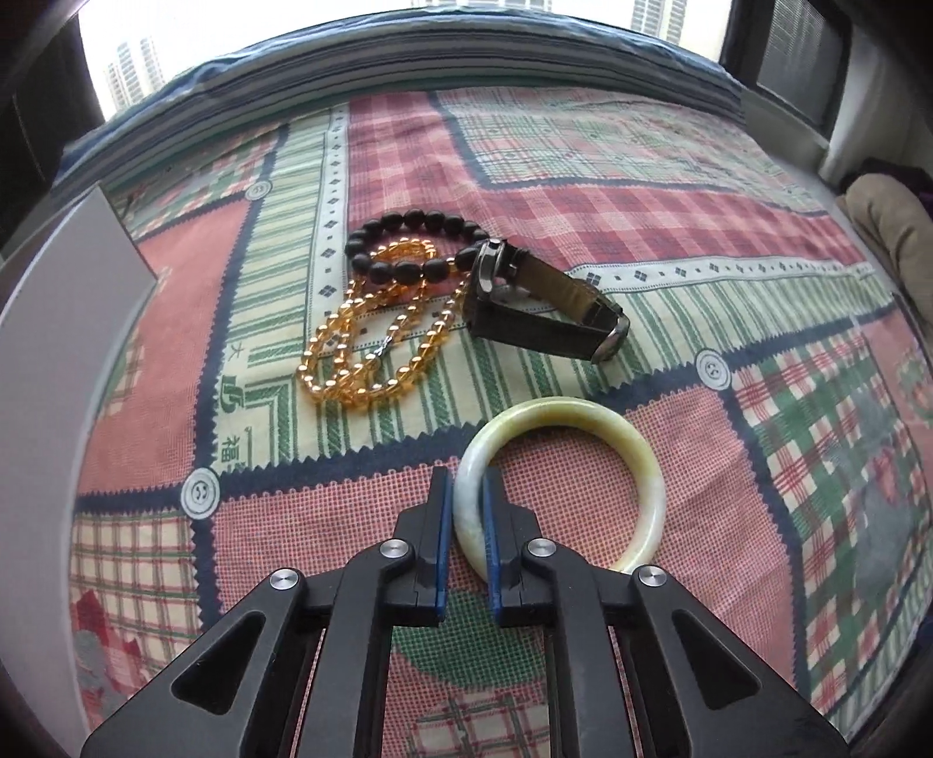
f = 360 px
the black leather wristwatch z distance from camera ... 15.1 cm
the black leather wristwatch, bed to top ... 3.3 cm
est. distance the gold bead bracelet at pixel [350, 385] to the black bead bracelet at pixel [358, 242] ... 7.9 cm
